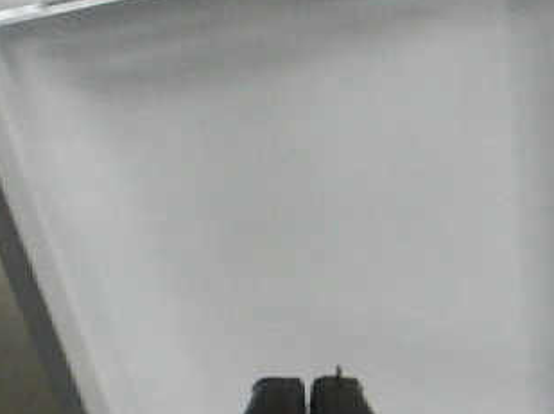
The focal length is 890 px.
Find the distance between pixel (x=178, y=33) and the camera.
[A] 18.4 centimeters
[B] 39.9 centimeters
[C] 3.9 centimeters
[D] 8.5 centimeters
[B]
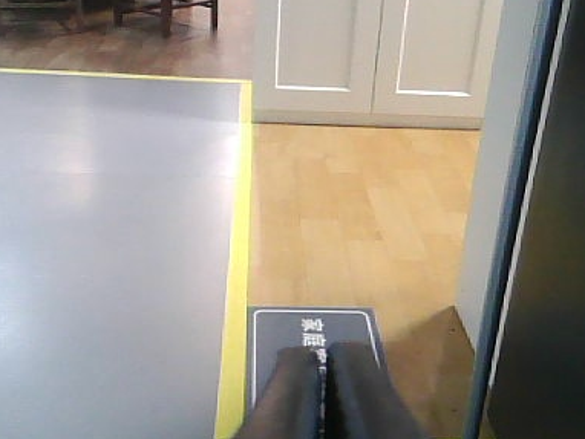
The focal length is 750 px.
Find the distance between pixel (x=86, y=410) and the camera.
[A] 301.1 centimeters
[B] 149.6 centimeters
[B]
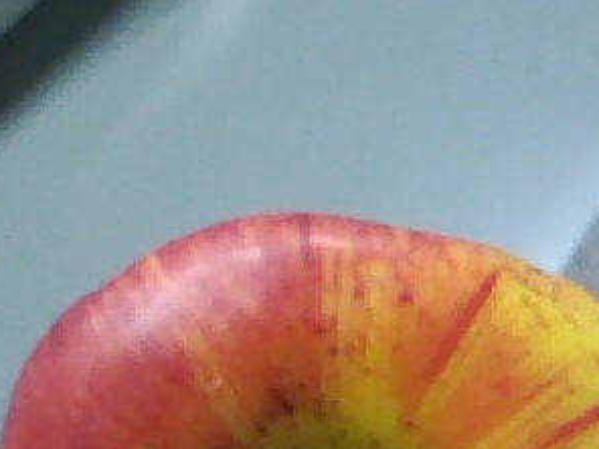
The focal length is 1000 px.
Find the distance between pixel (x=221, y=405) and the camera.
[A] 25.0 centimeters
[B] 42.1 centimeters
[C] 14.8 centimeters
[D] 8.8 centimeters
[D]
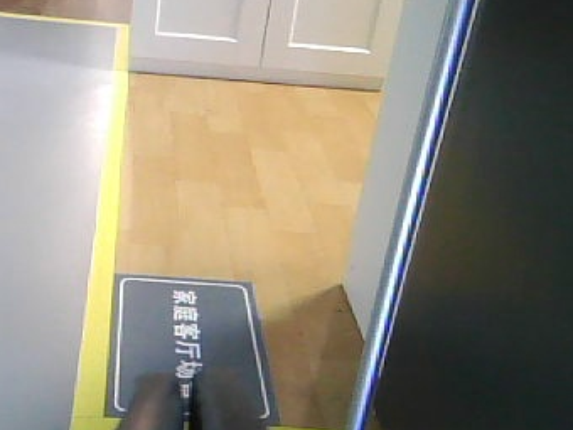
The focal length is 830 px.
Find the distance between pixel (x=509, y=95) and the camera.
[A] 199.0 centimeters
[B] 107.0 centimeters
[B]
